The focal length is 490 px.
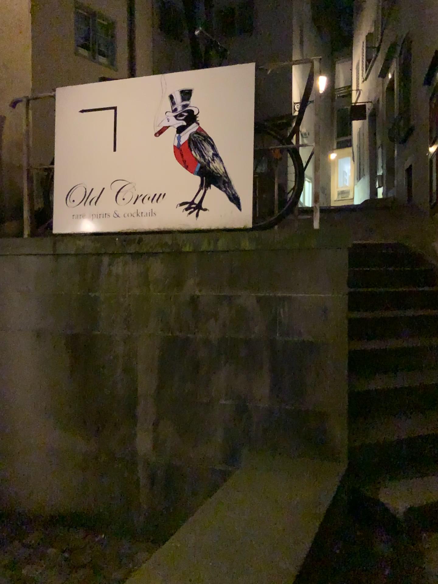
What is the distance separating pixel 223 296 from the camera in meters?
2.62

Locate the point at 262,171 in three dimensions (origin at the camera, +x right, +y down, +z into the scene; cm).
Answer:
(25, -66, 279)

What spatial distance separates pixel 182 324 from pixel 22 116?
180cm

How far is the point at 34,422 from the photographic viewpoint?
2.99 meters

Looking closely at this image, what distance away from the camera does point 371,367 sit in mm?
3344

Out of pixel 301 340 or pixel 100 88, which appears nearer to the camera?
pixel 301 340

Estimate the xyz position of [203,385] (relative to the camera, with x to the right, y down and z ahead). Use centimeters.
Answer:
(-8, 55, 267)

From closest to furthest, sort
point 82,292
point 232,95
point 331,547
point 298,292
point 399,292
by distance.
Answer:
point 331,547 → point 298,292 → point 232,95 → point 82,292 → point 399,292

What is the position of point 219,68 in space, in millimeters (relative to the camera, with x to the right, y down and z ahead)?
(5, -1228, 2744)

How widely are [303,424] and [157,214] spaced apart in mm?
1402

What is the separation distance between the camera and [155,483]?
2.78 m

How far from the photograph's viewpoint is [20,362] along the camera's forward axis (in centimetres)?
301

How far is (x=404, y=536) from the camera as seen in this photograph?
2230 mm

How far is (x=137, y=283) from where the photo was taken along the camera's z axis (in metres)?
2.76

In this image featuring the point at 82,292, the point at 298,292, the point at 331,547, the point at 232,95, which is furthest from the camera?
the point at 82,292

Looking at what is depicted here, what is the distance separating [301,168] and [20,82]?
6.41ft

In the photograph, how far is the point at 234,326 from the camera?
2.61 metres

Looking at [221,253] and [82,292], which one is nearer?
[221,253]

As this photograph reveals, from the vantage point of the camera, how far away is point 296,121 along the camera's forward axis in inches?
129

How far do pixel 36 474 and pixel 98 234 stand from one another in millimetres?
1528

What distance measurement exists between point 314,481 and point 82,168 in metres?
2.16

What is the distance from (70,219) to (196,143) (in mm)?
894
